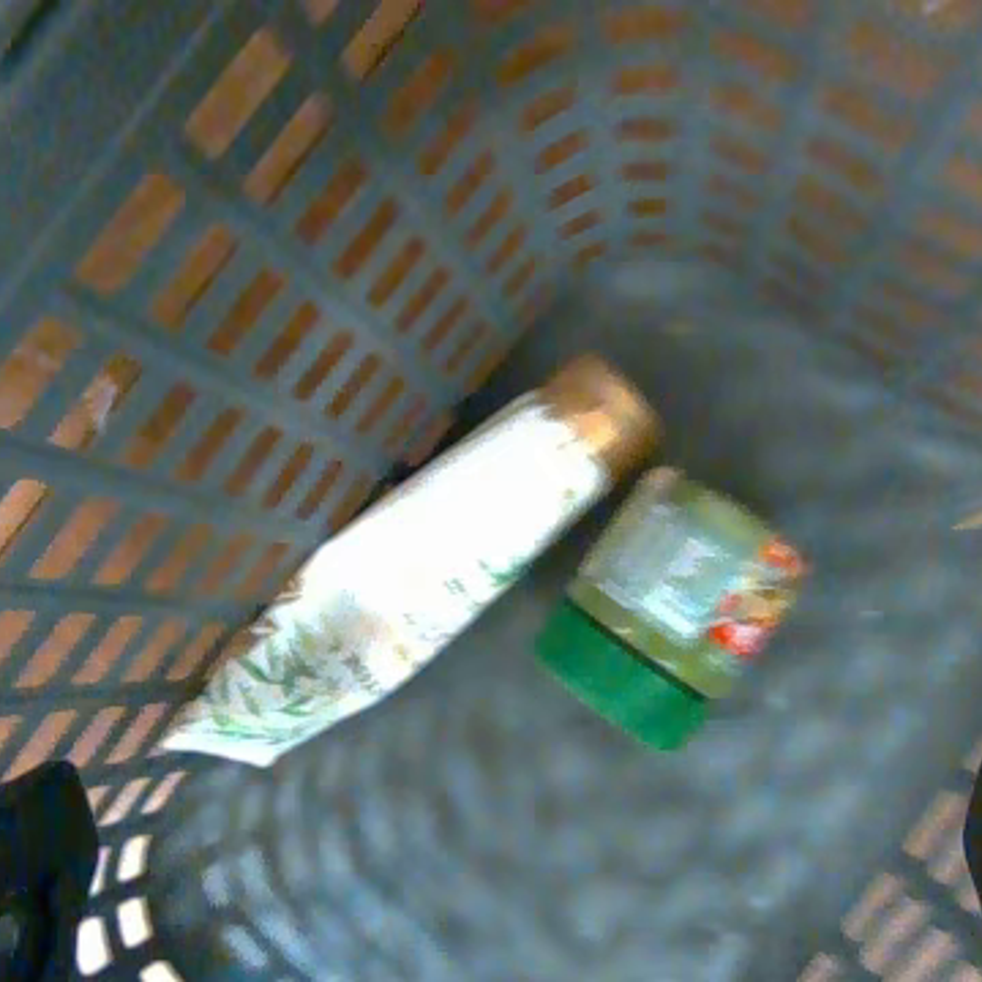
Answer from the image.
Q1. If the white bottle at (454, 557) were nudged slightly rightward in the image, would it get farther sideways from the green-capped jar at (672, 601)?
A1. no

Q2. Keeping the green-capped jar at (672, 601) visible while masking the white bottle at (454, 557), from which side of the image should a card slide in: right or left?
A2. left

